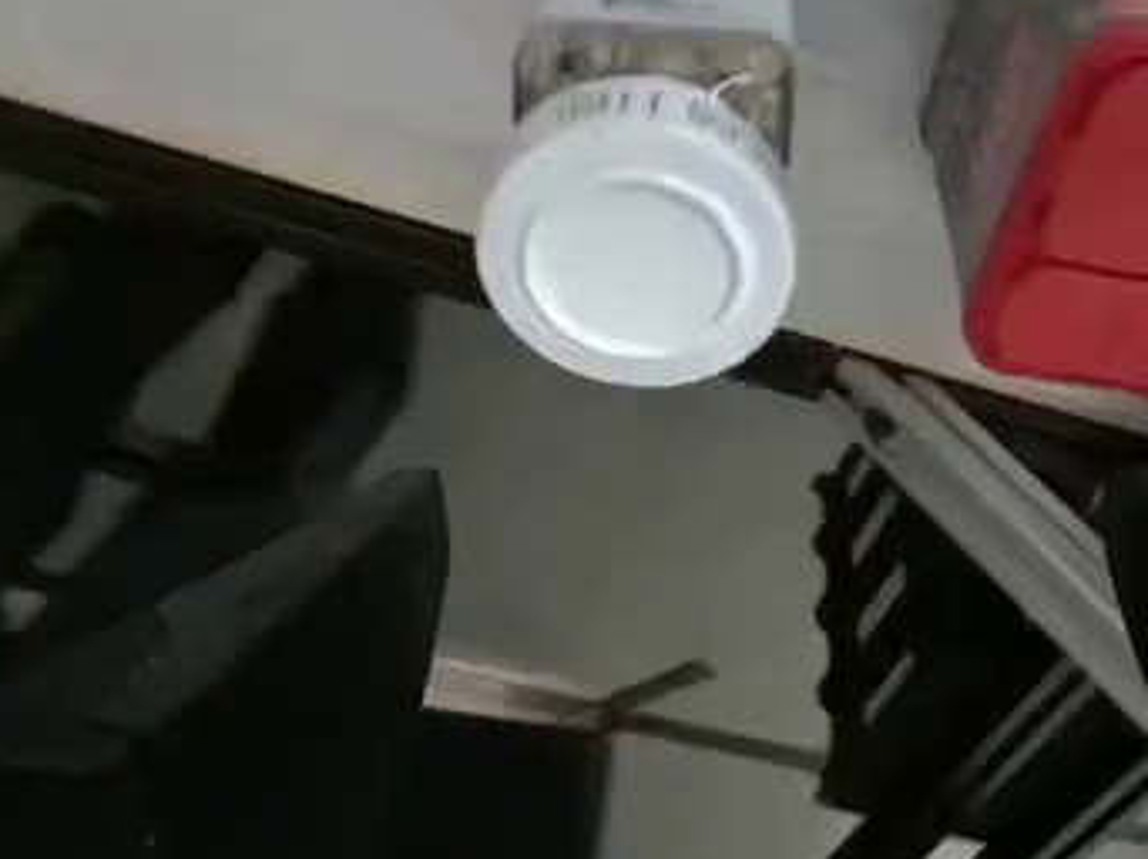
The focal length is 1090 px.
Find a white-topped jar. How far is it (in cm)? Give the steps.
Pixel: (649, 223)
Opposite edges: (515, 139), (790, 139)
Size in pixels = 790 - 515 = 275 px
True size ≈ 4.0 cm
Depth = focal length × true size / size in pixels = 1090 × 4.0 / 275 = 15.9 cm
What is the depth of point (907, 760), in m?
0.420
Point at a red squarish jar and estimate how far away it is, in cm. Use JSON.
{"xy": [1136, 172], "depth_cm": 16.7}
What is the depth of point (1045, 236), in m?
0.175
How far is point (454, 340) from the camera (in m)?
0.309
